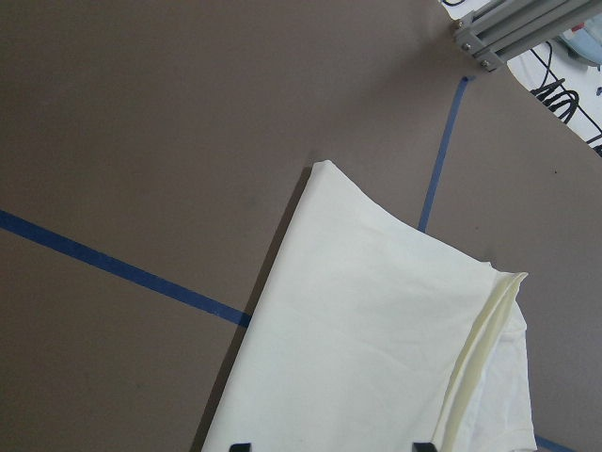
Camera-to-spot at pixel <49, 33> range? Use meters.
Depth: 0.299 m.
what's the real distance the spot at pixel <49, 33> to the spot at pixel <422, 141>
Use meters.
Looks like 0.342 m.
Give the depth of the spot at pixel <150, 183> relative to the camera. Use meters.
That's 0.317 m.
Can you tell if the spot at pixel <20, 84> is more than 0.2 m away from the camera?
yes
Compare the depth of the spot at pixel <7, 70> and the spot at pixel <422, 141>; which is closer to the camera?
I'd say the spot at pixel <7, 70>.
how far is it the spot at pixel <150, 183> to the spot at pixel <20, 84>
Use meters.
~0.102 m
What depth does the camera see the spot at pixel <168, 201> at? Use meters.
0.322 m or so.
